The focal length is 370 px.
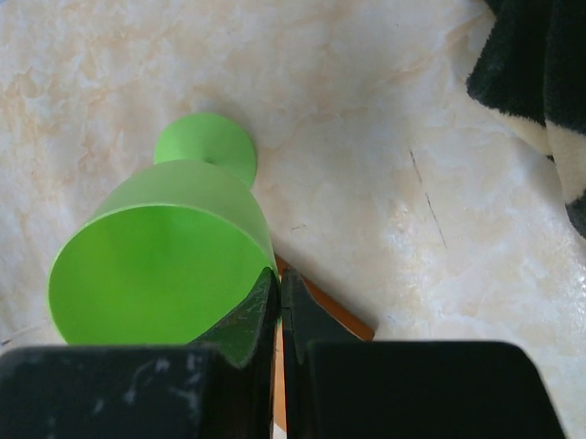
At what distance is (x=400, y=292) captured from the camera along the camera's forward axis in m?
0.255

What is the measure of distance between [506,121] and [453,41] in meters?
0.060

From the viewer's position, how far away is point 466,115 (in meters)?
0.214

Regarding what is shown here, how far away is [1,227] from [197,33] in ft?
1.267

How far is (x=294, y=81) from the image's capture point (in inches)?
10.01

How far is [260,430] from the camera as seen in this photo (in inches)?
2.51

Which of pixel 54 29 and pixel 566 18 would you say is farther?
pixel 54 29

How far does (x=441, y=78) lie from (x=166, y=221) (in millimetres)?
174

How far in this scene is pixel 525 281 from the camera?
0.721 ft

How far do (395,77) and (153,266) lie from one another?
0.176 m

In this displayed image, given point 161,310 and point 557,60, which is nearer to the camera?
point 557,60

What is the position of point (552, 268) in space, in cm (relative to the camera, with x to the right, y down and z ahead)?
(15.0, 2.8, 21.2)

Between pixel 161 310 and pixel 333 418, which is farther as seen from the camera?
pixel 161 310

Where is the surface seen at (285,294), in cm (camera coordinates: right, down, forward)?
(-0.2, 2.3, 11.3)

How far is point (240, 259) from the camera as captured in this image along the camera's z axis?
18.4 cm

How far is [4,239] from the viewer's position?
0.472 m

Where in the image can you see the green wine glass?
(150,250)

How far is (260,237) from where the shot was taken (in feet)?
0.462
